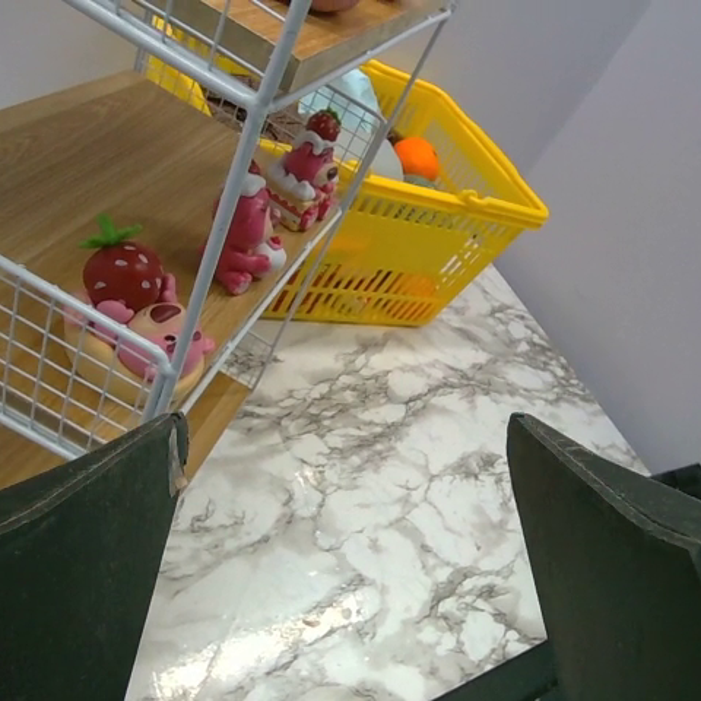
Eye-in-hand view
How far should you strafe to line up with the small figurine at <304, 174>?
0.035 m to the left, more or less.
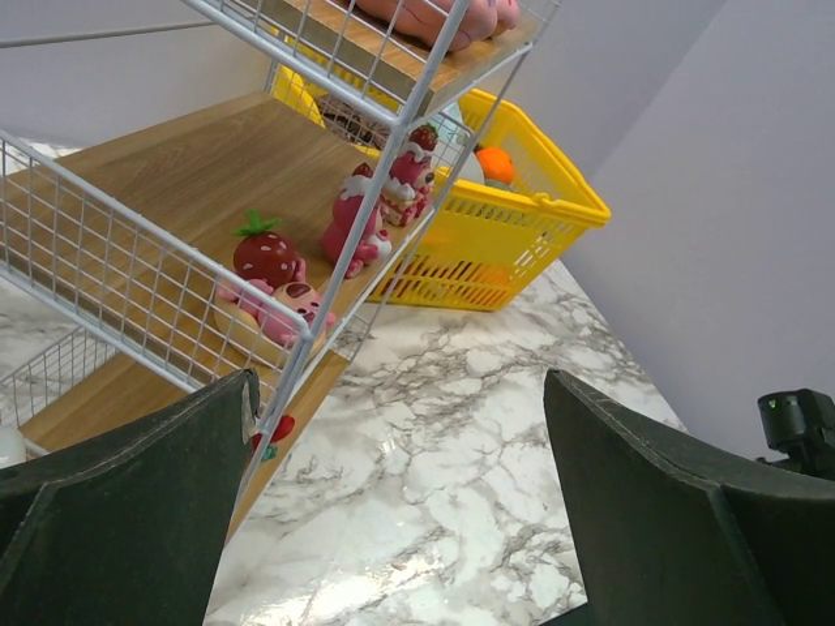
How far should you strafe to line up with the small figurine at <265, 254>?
0.069 m to the left, more or less.
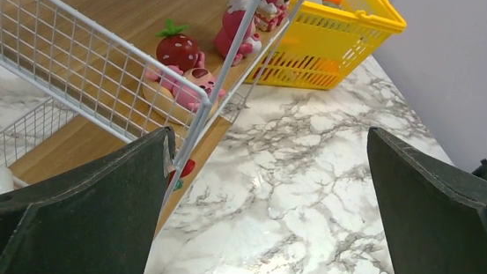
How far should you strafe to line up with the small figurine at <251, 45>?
0.026 m to the left, more or less.
